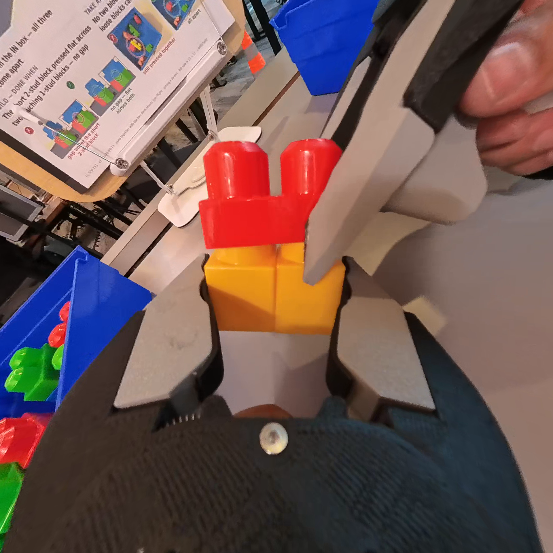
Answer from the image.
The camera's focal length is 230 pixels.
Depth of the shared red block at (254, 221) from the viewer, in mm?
Approx. 93 mm.
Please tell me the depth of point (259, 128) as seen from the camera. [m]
Approx. 0.403 m.
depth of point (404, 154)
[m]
Approx. 0.070 m.
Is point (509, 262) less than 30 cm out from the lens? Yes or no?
Yes.
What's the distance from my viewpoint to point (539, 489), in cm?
Approx. 10.0 cm.
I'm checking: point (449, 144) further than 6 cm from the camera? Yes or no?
Yes.
